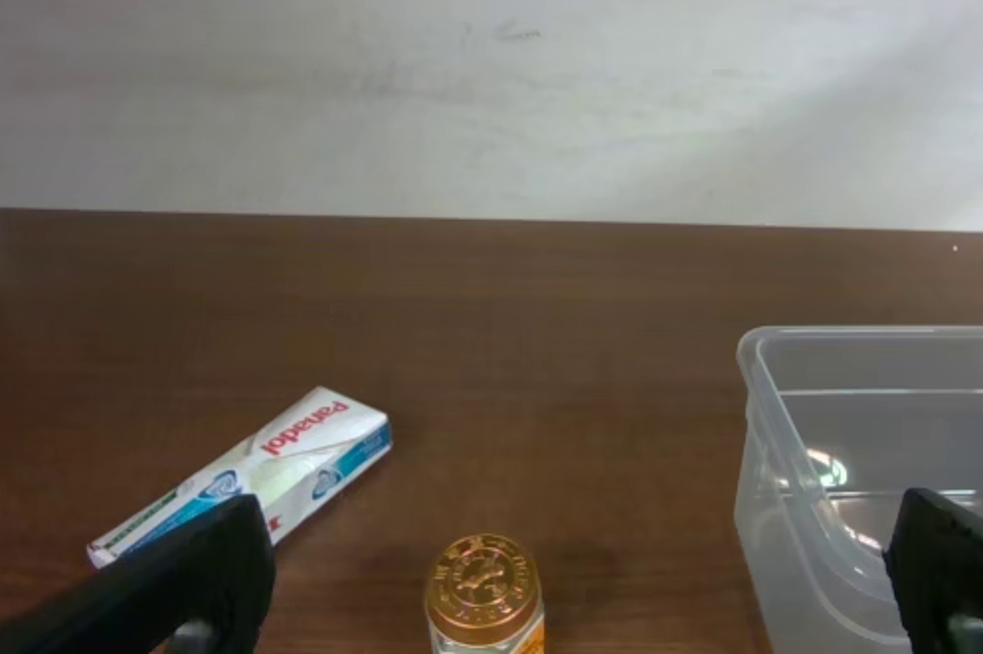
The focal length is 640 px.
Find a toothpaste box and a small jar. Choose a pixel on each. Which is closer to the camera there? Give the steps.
Toothpaste box: at (293, 465), depth ≈ 29.9 cm
Small jar: at (487, 615), depth ≈ 21.5 cm
Depths: 21.5 < 29.9
Closer to the camera: small jar
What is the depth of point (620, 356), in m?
0.441
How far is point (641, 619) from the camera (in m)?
0.268
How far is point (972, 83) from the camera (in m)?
0.593
